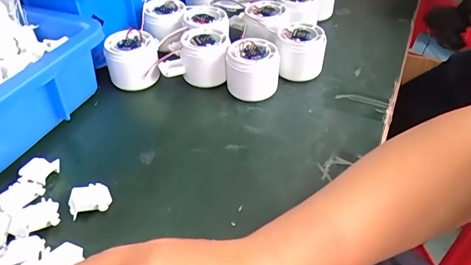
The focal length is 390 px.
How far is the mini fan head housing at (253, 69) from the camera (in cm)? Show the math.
Edges: (253, 37), (253, 101)
Physical size ≈ 7.2 cm
Size in the image = 101 - 37 = 64 px
Depth = focal length × physical size / size in the image = 390 × 7.2 / 64 = 43.9 cm
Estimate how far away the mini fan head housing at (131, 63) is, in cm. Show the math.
Edges: (132, 29), (132, 91)
Physical size ≈ 7.1 cm
Size in the image = 91 - 29 = 62 px
Depth = focal length × physical size / size in the image = 390 × 7.1 / 62 = 44.7 cm
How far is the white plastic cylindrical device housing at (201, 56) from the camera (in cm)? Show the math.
Edges: (205, 28), (205, 88)
Physical size ≈ 7.1 cm
Size in the image = 88 - 28 = 60 px
Depth = focal length × physical size / size in the image = 390 × 7.1 / 60 = 46.1 cm
